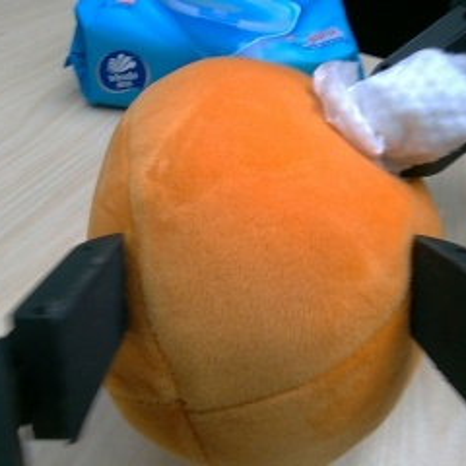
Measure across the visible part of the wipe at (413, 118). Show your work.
Actual size: about 2.7 cm
Edge pixels: (406, 59), (419, 163)
Apparent size = sqrt((419 - 406)^2 + (163 - 59)^2) = 105 px
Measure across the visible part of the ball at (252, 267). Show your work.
Actual size: about 7.3 cm
Edge pixels: (87, 234), (409, 300)
Apparent size = sqrt((409 - 87)^2 + (300 - 234)^2) = 329 px
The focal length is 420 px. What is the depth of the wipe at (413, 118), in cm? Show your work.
Depth = focal length * actual size / apparent size = 420 * 2.7 / 105 = 10.8 cm
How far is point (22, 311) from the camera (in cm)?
6.3
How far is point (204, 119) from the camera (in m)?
0.090
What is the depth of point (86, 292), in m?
0.070
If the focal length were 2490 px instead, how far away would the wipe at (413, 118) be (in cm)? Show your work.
Depth = focal length * actual size / apparent size = 2490 * 2.7 / 105 = 64.0 cm
